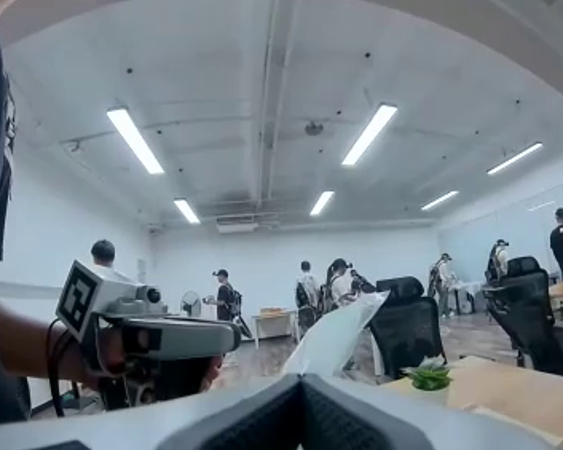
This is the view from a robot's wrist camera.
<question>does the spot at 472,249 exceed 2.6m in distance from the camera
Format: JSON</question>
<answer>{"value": true}</answer>
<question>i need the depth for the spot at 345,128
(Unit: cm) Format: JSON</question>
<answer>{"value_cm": 371.1}</answer>
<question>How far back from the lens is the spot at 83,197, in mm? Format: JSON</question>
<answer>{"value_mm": 3395}</answer>
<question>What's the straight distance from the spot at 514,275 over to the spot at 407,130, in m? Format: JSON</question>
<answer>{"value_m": 2.983}</answer>
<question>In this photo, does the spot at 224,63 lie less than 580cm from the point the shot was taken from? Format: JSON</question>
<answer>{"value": true}</answer>
